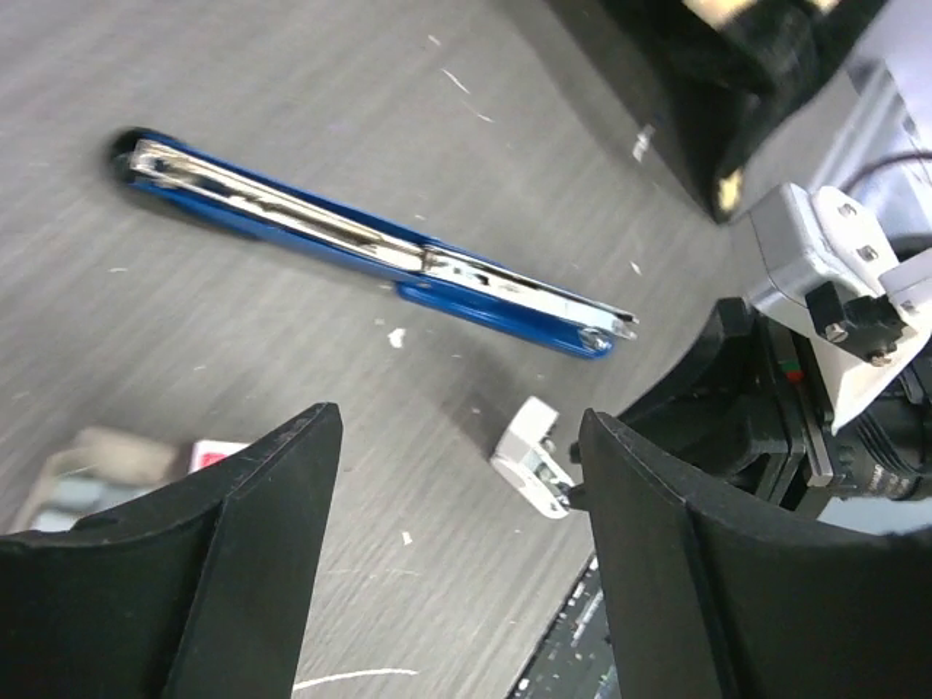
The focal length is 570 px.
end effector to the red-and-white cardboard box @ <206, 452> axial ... 3.8 cm
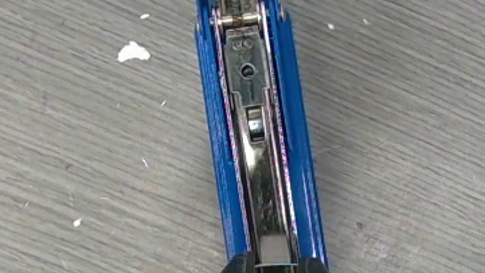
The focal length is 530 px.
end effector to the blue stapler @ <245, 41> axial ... 5.1 cm
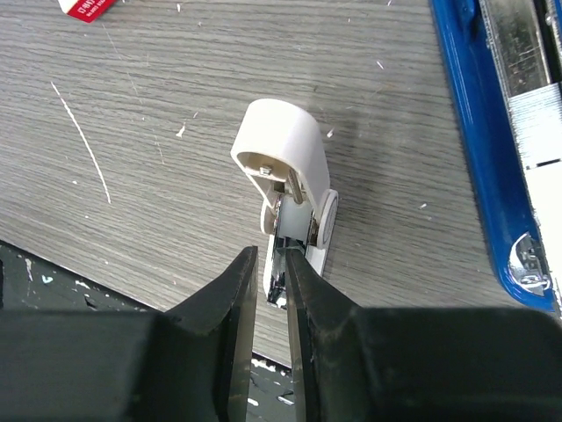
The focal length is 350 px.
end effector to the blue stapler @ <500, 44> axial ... 1.6 cm
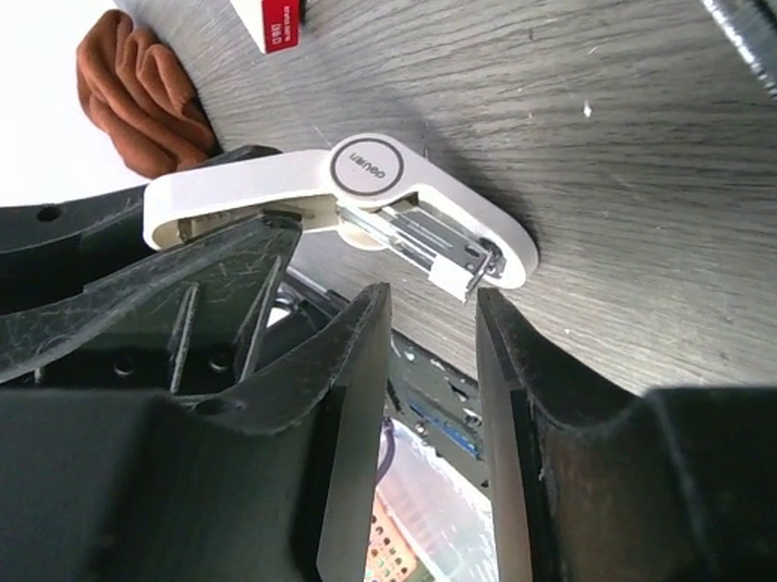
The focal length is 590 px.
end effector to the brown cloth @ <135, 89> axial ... 30.0 cm
